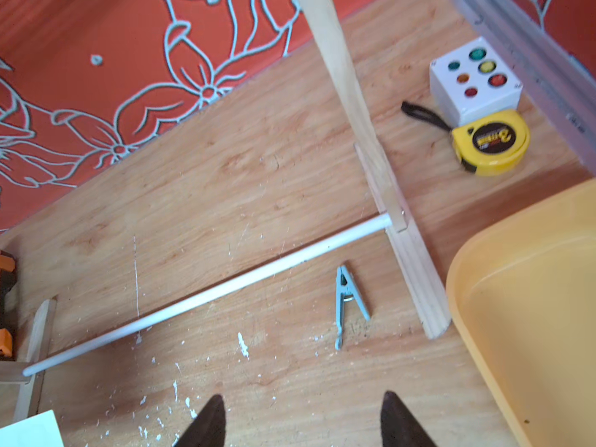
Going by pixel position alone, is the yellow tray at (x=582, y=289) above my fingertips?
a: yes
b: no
a
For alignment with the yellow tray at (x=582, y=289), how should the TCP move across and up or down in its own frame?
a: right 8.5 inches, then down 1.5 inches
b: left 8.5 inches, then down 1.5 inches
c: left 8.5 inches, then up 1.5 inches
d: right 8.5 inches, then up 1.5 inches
a
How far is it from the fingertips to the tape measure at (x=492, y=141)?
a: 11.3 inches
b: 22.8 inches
a
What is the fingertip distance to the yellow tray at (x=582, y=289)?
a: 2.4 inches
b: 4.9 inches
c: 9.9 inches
c
